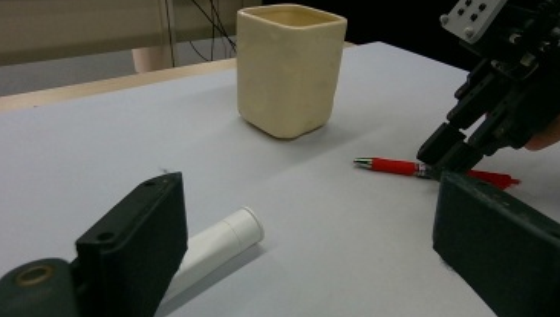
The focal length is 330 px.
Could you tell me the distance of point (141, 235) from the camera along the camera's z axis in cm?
7.1

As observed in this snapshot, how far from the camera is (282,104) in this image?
0.308 m

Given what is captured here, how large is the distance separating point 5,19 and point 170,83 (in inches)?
50.25

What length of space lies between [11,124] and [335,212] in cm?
32.6

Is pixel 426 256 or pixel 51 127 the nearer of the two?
pixel 426 256

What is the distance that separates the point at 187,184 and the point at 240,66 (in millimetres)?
126

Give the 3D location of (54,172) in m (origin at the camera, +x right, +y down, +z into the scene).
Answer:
(-0.186, 0.011, 0.275)

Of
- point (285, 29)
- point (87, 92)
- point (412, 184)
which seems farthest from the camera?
point (87, 92)

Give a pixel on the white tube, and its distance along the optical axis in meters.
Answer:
(214,248), 0.197 meters

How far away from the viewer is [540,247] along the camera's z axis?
6.3 centimetres

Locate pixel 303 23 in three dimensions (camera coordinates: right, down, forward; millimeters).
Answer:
(25, -140, 348)

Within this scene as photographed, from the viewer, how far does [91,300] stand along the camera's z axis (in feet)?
0.211

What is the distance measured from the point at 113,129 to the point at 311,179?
0.676ft

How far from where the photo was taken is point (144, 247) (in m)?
0.073

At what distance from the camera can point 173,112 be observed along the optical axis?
1.237ft

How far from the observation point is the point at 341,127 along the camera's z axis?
1.226 feet

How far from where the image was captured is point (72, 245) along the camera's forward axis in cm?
21.5
